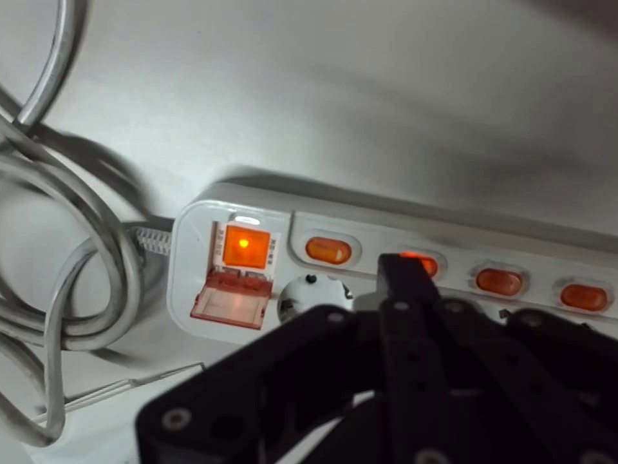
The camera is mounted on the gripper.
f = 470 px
- For my depth test, please say which of the spot at pixel (216,294) and the spot at pixel (471,416) is the farther object.
= spot at pixel (216,294)
- Find the distance between the spot at pixel (3,410) and the camera. Measure in cm. A rough figure will do. Leave out the unit.
= 20
- Please verify whether the lens is less than 10 cm from the spot at pixel (173,269). Return a boolean.
= False
- What is the depth value of the spot at pixel (412,125)? Measure in cm. A rough figure will do. Leave out the unit.
= 24
- i need the depth for the spot at pixel (303,229)
Measure in cm. A rough figure will do. Leave out the unit.
= 23
- Find the depth of the spot at pixel (40,109). Measure in cm. A rough figure will do. Leave out the unit.
= 25
